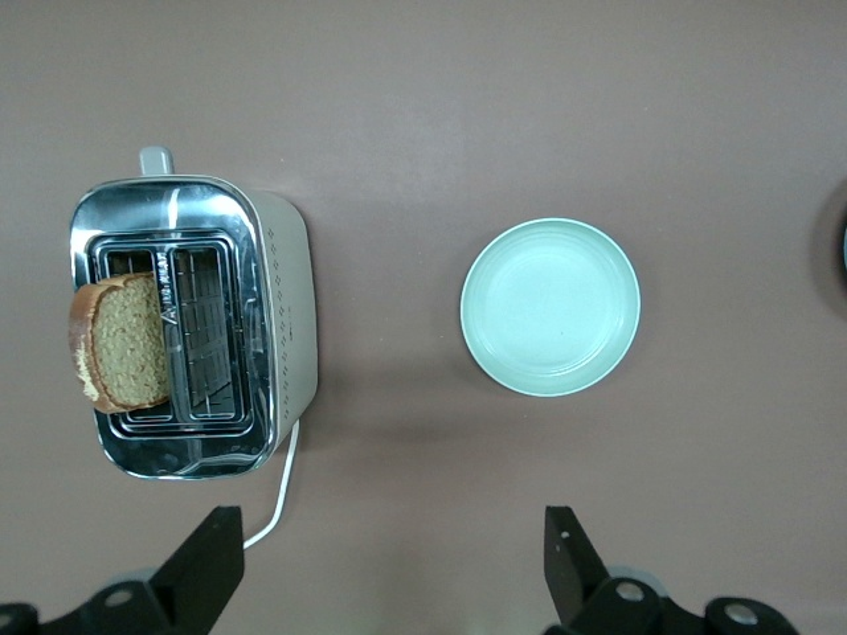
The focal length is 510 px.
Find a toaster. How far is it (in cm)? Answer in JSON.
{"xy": [221, 245], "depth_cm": 39.7}
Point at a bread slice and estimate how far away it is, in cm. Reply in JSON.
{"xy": [115, 336], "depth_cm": 38.1}
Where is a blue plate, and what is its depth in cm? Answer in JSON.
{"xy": [551, 298], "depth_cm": 58.2}
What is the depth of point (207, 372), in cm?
42.9
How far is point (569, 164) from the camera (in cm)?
56.4
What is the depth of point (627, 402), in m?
0.607
